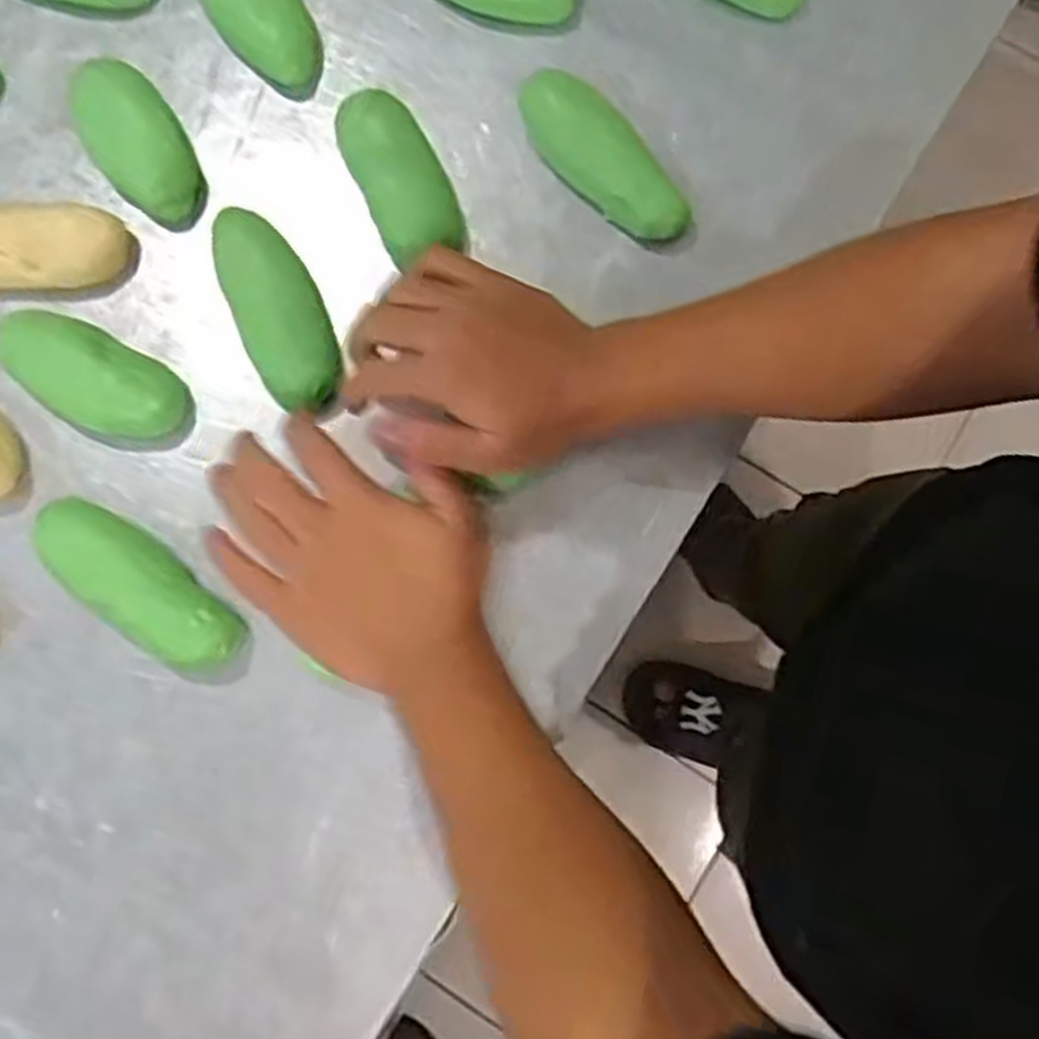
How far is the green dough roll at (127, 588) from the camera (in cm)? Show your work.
Edge pixels: (37, 513), (238, 662)
True span ≈ 12.7 cm
Apparent span = √((238 − 37)² + (662 − 513)²) = 250 px
Focal length ≈ 990 px
Depth = focal length × true span / apparent span = 990 × 12.7 / 250 = 50.3 cm
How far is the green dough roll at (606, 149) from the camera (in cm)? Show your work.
Edge pixels: (529, 77), (677, 245)
True span ≈ 12.3 cm
Apparent span = √((677 − 529)² + (245 − 77)²) = 224 px
Depth = focal length × true span / apparent span = 990 × 12.3 / 224 = 54.4 cm
